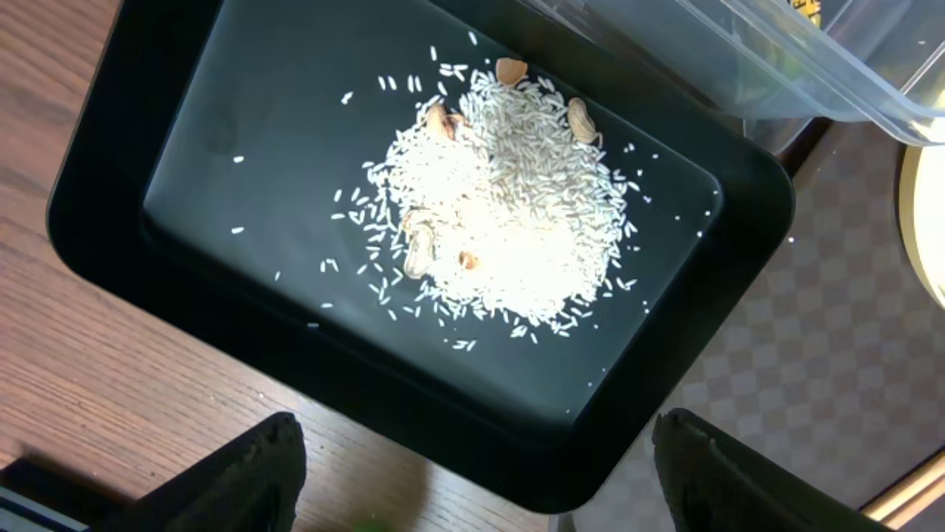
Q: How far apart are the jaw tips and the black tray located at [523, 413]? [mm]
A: 168
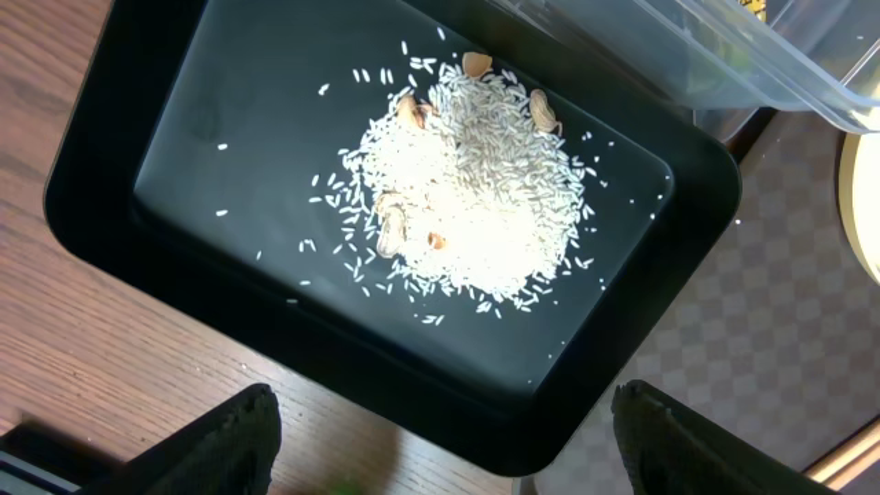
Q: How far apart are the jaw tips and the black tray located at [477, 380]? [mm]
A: 166
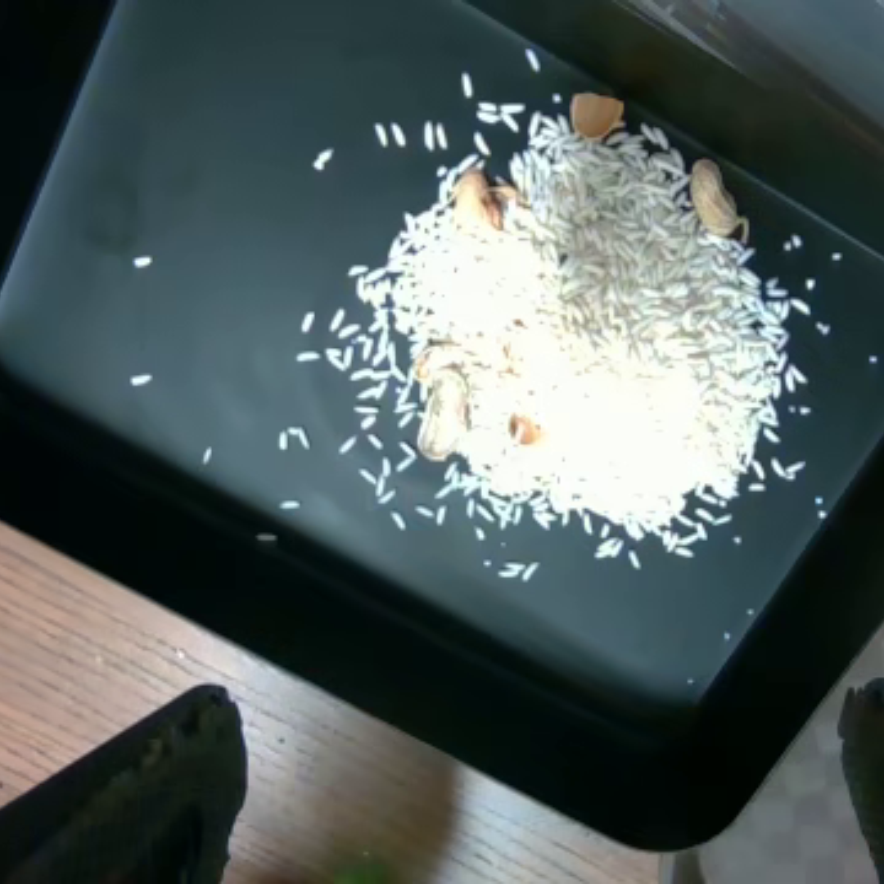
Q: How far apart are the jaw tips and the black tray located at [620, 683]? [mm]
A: 168
